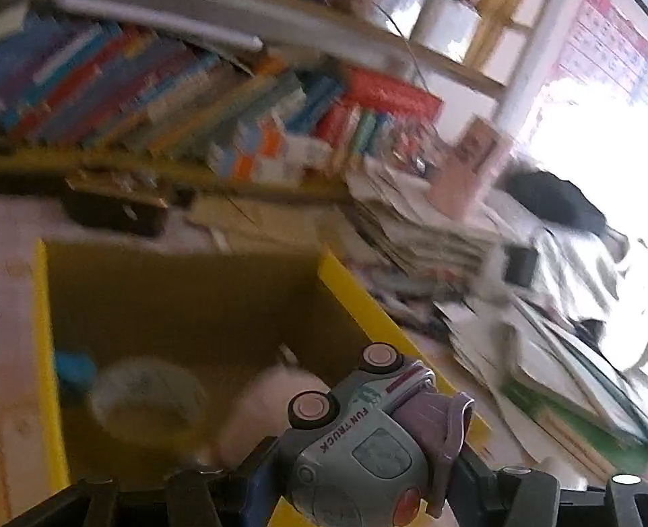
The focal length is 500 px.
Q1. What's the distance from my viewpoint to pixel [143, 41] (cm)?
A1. Looks like 63.4 cm.

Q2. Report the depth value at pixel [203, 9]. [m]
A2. It's about 0.702 m away.

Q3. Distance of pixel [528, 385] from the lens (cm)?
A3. Close to 50.2 cm.

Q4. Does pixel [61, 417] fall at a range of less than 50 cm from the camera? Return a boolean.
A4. true

